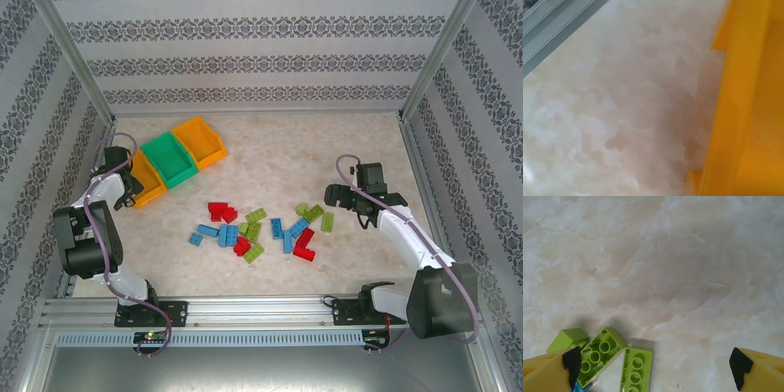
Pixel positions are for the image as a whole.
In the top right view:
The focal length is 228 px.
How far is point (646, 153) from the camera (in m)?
0.15
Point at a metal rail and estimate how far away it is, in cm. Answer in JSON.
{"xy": [535, 43], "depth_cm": 15.0}
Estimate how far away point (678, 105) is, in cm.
14.9
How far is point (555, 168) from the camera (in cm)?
14.8
